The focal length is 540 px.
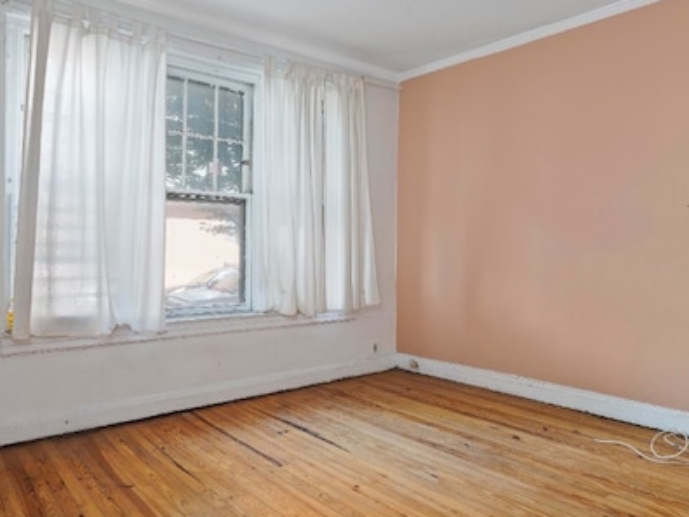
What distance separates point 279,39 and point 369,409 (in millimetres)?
2679

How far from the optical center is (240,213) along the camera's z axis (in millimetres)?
3949

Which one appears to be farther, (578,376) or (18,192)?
(578,376)

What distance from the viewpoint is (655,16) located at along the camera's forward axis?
3.20 meters

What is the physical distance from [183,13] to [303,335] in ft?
7.84

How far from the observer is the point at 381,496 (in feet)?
7.74

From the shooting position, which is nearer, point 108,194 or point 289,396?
point 108,194

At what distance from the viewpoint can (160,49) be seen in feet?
10.8

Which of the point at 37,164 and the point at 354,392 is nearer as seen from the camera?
the point at 37,164

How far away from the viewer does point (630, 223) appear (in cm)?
335

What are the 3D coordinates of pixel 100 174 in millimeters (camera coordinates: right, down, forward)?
(-1387, -475, 3039)

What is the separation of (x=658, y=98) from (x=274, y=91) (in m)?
2.48

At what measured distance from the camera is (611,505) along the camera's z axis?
230 centimetres

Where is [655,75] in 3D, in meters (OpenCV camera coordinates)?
(1.85, -1.09, 3.21)

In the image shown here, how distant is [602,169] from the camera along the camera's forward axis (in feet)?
11.4

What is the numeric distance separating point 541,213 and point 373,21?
1757mm

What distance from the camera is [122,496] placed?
231 centimetres

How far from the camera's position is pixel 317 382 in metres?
4.24

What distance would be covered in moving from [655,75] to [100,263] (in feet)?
11.3

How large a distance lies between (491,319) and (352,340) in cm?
114

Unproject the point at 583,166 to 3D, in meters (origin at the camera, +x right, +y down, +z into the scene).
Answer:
(1.58, -0.61, 3.56)
